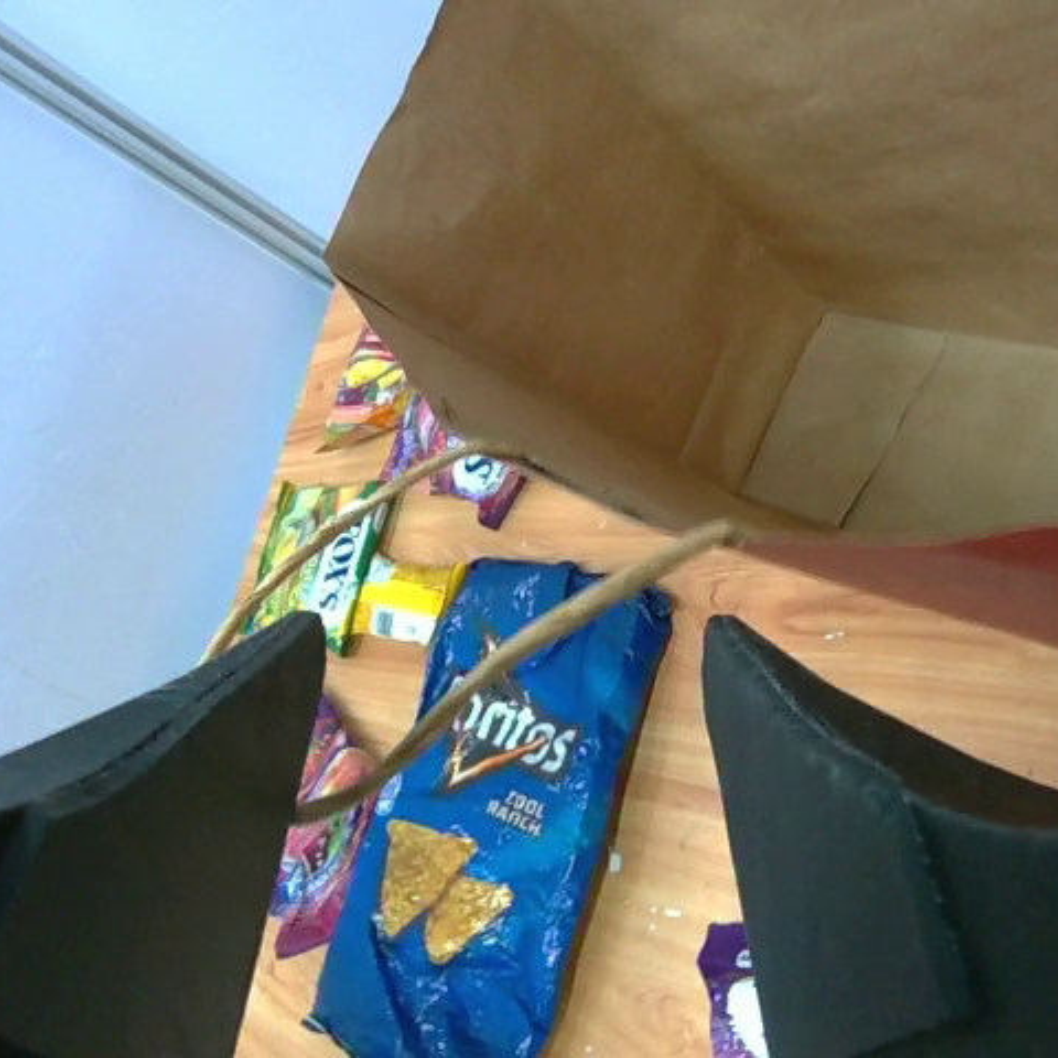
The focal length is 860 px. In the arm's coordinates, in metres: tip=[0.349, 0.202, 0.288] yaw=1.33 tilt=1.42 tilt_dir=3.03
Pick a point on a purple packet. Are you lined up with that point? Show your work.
Purple packet: pixel (737, 1026)
Spot straight below the gripper: (979, 833)
Gap right in the image ≈ -0.101 m
Gap up in the image ≈ -0.067 m
Image right, in the arm's axes = (cos(yaw), sin(yaw)) = (cos(1.33), sin(1.33)) = (0.238, 0.971)
Image up, in the arm's axes = (-sin(yaw), cos(yaw)) = (-0.971, 0.238)
Move = gap right × image right + gap up × image up = -0.101 × (0.238, 0.971) + (-0.067) × (-0.971, 0.238) = (0.041, -0.114) m
New position = tip + move = (0.349, 0.202) + (0.041, -0.114) = (0.390, 0.088) m
Length of the move = √(0.041² + (-0.114)²) = 0.121 m
Lined up (within 0.02 m)? 0.121 ≥ 0.02, so no
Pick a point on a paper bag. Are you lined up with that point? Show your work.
Paper bag: pixel (878, 285)
Spot straight below the gripper: (979, 833)
Gap right in the image ≈ 0.023 m, after correcting for the viewing angle (in raw pixels, the point is left of the landing spot)
Gap up in the image ≈ 0.238 m
Image right, in the arm's axes = (cos(yaw), sin(yaw)) = (cos(1.33), sin(1.33)) = (0.238, 0.971)
Image up, in the arm's axes = (-sin(yaw), cos(yaw)) = (-0.971, 0.238)
Move = gap right × image right + gap up × image up = 0.023 × (0.238, 0.971) + 0.238 × (-0.971, 0.238) = (-0.226, 0.079) m
New position = tip + move = (0.349, 0.202) + (-0.226, 0.079) = (0.123, 0.281) m
Length of the move = √((-0.226)² + 0.079²) = 0.239 m
Lined up (within 0.02 m)? 0.239 ≥ 0.02, so no
